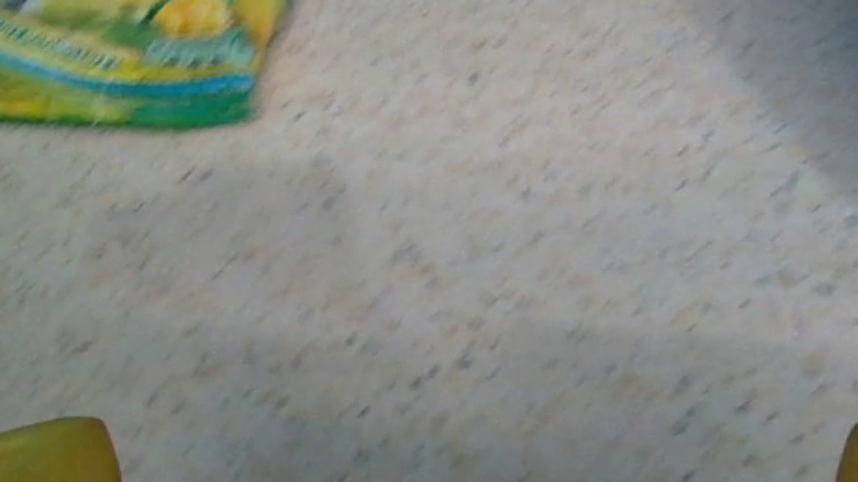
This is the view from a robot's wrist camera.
Input: Whether the green foil snack packet is to the gripper's right. (yes/no)
Output: no
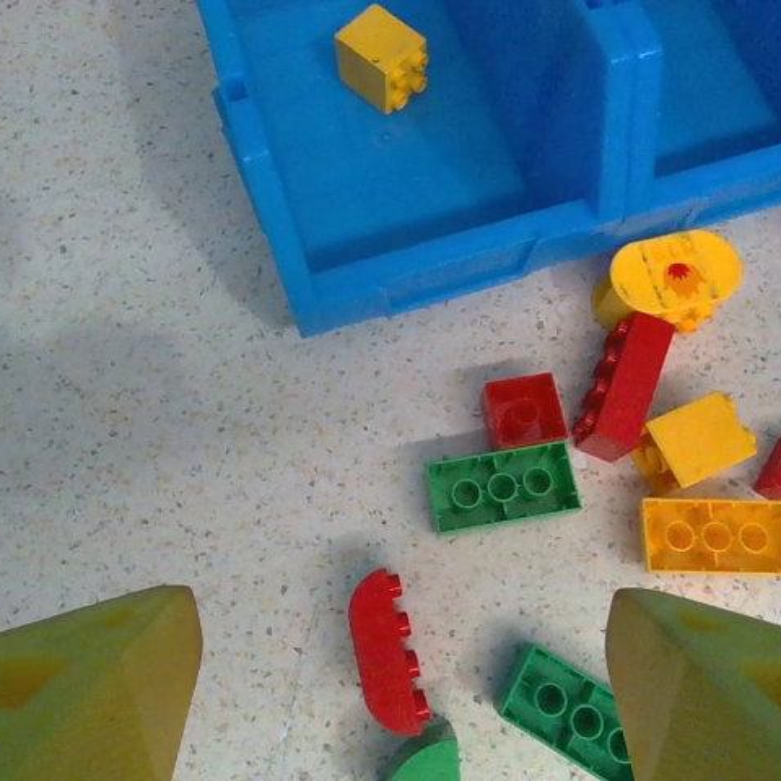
Input: Whether the green brick at (498, 487) is to the gripper's right. (yes/no)
Output: yes
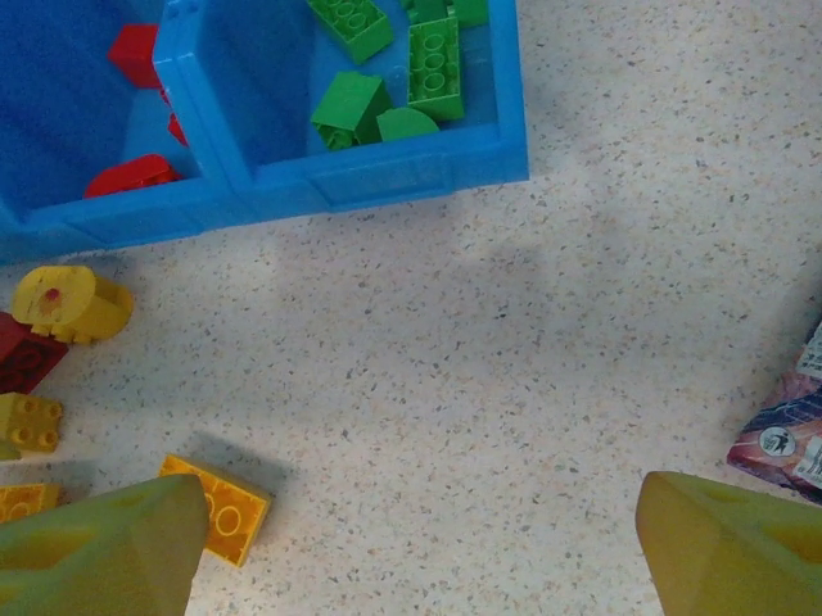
Input: Whether the square yellow lego at (238, 506) is to the gripper's right. (yes/no)
Output: no
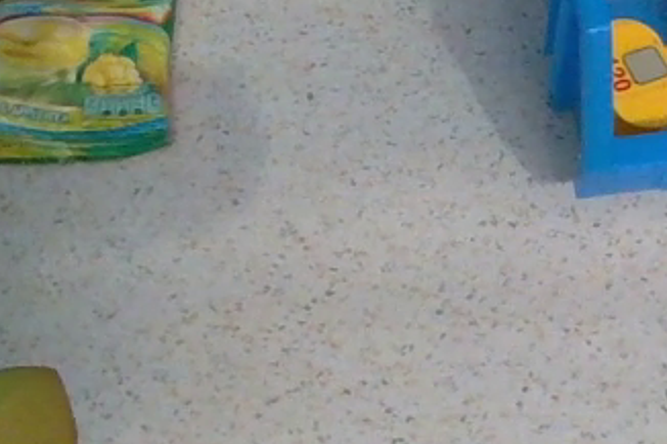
Input: Whether the green foil snack packet is to the gripper's right. (yes/no)
Output: no
